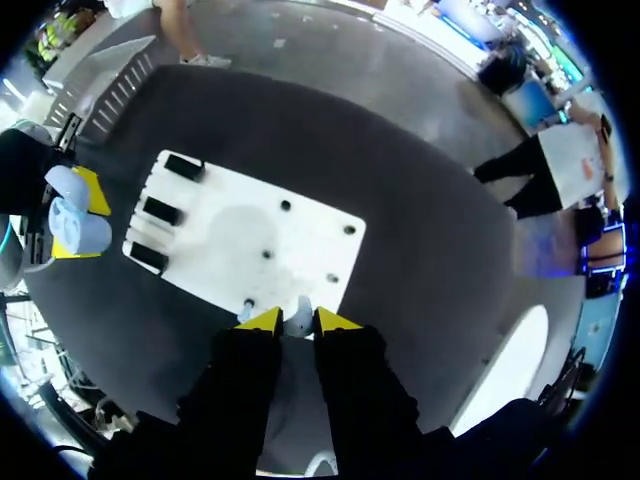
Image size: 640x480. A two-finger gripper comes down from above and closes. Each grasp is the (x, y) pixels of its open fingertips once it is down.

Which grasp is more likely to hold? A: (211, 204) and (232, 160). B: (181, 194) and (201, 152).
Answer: B

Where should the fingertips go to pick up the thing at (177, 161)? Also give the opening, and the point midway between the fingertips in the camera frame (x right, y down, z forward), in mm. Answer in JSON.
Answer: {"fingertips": [[182, 187], [195, 157]], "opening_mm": 43, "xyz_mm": [-150, -78, 230]}

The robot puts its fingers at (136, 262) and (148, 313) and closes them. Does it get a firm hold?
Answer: No

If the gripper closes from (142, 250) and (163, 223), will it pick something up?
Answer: No

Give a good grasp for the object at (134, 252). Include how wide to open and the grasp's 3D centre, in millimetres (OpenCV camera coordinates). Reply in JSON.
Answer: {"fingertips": [[150, 271], [158, 241]], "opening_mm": 43, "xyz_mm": [-195, 30, 218]}

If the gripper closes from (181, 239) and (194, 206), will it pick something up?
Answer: No

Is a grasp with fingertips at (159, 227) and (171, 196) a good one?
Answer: Yes

